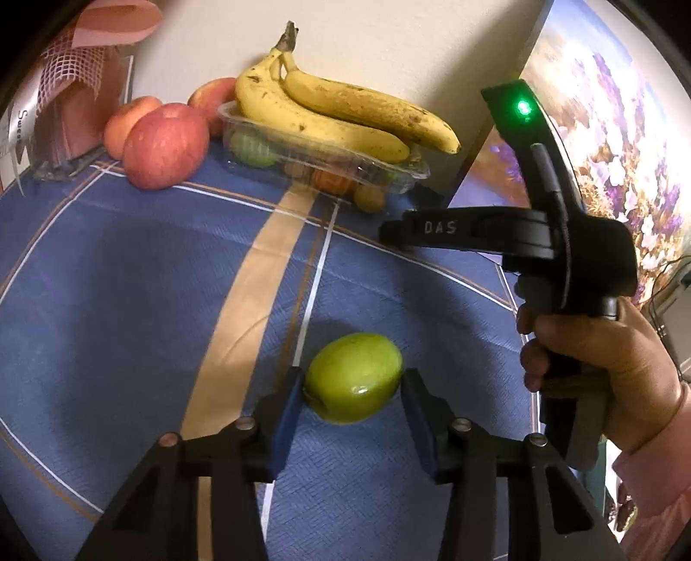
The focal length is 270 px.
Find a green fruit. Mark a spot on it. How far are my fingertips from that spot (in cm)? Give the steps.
Where the fingertips would meet: at (349, 371), depth ≈ 13.1 cm
Green fruit: at (353, 374), depth ≈ 10.7 cm
Ahead = object depth - fingertip depth = 10.7 - 13.1 = -2.4 cm
Right of the fingertips ≈ 0.2 cm
Down from the fingertips ≈ -0.5 cm
Total distance = √(ahead² + right² + down²) = √((-2.4)² + 0.2² + (-0.5)²) = 2.5 cm
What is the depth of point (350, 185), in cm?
21.7
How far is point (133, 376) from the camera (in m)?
0.094
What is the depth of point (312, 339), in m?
0.142
